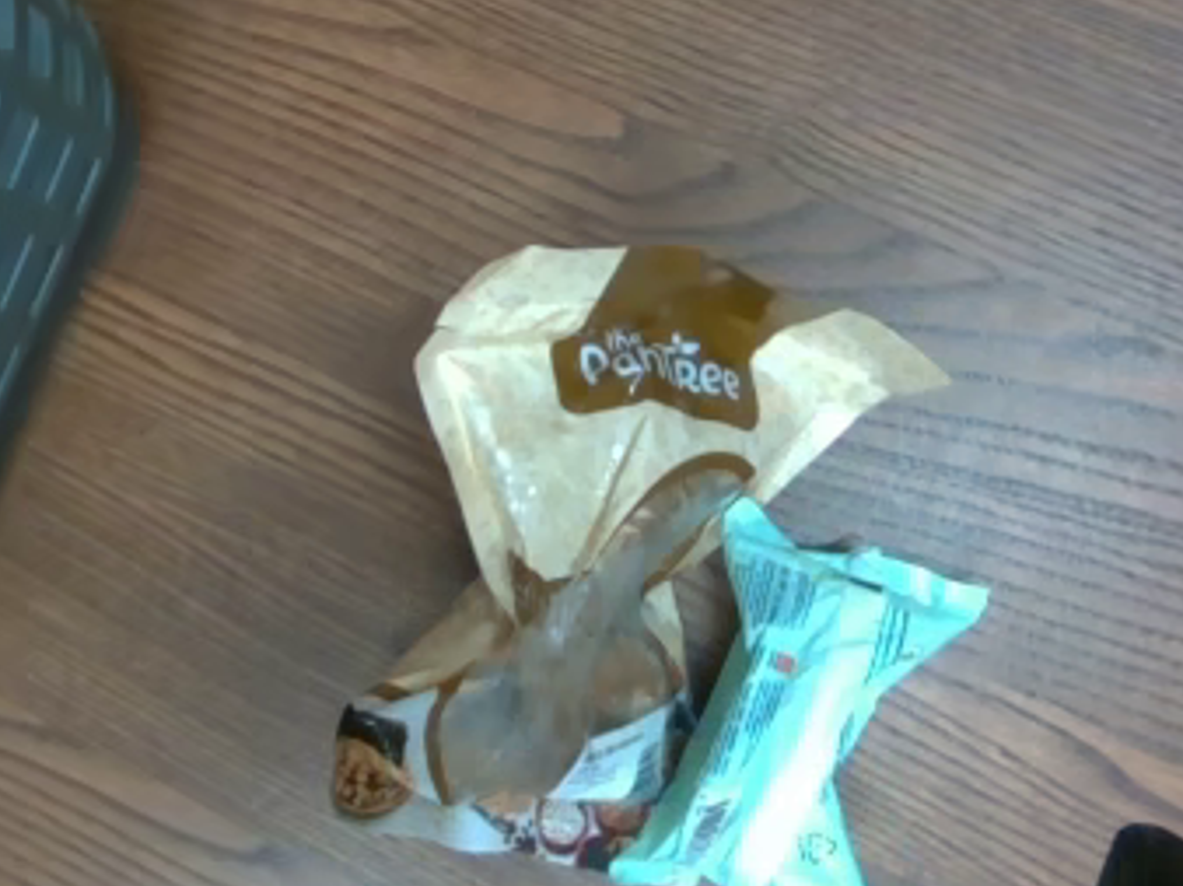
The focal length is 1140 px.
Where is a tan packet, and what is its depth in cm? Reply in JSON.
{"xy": [628, 372], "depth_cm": 31.2}
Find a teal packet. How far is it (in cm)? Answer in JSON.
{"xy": [845, 611], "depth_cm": 33.4}
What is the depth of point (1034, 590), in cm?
36.6
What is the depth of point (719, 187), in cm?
37.9
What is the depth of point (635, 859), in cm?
34.3
